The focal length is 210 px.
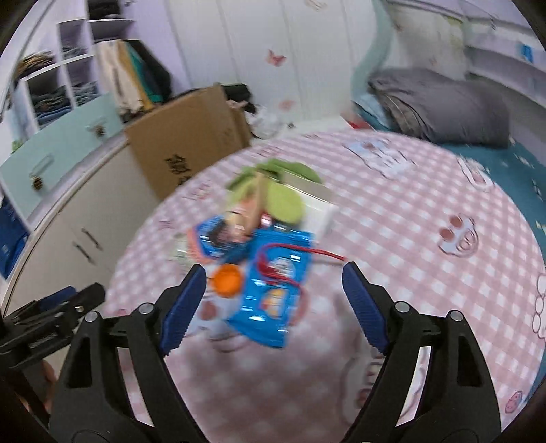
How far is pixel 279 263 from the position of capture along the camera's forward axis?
0.165 metres

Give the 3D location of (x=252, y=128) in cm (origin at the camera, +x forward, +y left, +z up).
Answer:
(125.0, 13.7, 50.9)

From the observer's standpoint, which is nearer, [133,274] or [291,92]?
[133,274]

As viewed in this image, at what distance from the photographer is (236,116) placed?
3.683 feet

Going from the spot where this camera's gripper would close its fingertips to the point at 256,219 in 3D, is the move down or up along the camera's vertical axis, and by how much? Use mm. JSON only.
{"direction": "up", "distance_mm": 27}

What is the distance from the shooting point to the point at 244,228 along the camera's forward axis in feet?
0.648

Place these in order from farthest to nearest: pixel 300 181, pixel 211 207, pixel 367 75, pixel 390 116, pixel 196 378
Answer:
pixel 367 75, pixel 390 116, pixel 211 207, pixel 300 181, pixel 196 378

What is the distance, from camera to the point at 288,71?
1.191 meters

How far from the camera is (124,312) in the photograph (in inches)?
6.71

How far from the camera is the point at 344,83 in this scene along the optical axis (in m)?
1.210

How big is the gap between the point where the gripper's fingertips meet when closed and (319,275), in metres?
0.057

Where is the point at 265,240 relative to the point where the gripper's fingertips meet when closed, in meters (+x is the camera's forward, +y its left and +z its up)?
(0.054, 0.009, 0.010)

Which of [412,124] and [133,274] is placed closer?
[133,274]

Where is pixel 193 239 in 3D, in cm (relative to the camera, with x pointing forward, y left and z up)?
(22.0, 8.9, -3.2)

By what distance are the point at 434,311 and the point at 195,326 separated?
19.6 centimetres

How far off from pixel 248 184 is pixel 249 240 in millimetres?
68

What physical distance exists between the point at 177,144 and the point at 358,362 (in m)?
0.941

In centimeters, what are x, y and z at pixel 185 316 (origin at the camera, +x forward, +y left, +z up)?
(7.9, 4.0, -4.8)

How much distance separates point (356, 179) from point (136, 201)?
985mm

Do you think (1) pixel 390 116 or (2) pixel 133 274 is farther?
(1) pixel 390 116

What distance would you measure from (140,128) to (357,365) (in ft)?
3.372

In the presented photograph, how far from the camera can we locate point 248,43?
3.474 ft

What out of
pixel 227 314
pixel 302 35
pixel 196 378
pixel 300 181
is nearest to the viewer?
pixel 196 378

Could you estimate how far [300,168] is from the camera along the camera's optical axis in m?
0.227

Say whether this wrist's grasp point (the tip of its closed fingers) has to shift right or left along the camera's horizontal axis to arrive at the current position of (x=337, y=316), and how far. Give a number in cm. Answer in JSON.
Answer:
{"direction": "right", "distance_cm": 4.6}

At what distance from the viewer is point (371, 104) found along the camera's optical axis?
111.8 cm

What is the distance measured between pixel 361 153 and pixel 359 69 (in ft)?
4.170
